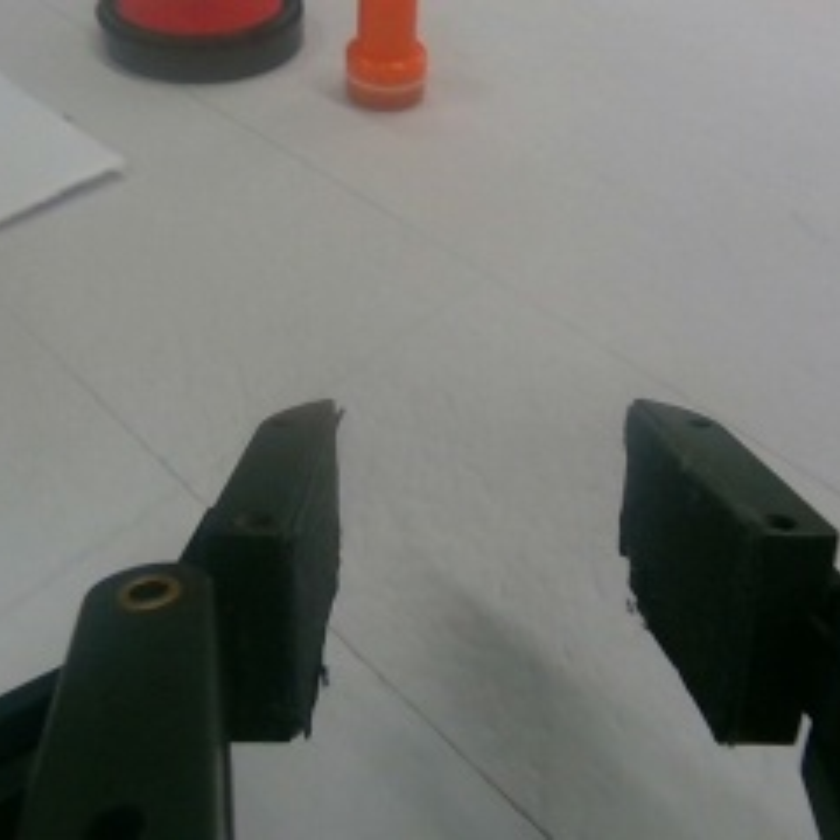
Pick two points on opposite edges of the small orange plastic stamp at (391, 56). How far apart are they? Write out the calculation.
Actual size ≈ 2.4 cm
Endpoints: (348, 56), (425, 56)
Size in pixels = 425 - 348 = 77 px
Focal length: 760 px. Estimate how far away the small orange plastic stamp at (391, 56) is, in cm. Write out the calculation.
Depth = focal length * actual size / size in pixels = 760 * 2.4 / 77 = 23.7 cm
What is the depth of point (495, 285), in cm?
19.1
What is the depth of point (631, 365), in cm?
17.5
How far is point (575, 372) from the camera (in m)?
0.17
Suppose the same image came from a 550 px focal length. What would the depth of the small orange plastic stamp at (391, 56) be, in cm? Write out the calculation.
Depth = focal length * actual size / size in pixels = 550 * 2.4 / 77 = 17.1 cm
